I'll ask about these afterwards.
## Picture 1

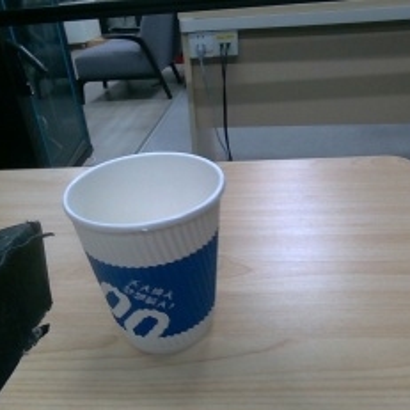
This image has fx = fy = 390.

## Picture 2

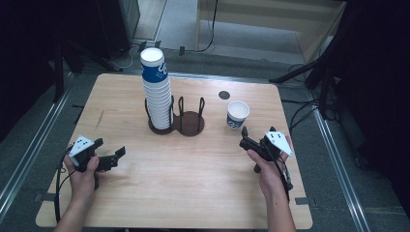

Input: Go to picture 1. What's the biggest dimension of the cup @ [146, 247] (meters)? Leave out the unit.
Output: 0.109
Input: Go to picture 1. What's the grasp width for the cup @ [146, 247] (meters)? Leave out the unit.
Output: 0.063
